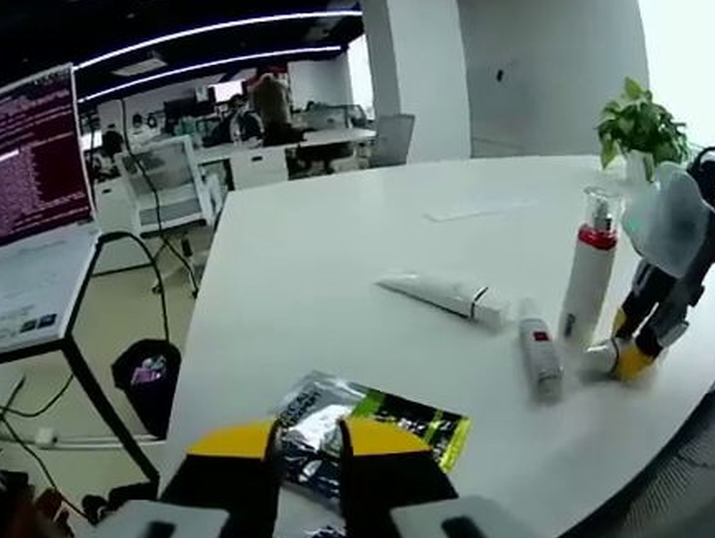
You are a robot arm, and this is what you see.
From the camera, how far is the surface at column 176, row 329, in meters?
1.70
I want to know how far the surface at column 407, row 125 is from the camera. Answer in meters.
2.16
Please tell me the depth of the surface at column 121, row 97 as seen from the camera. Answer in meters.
4.23
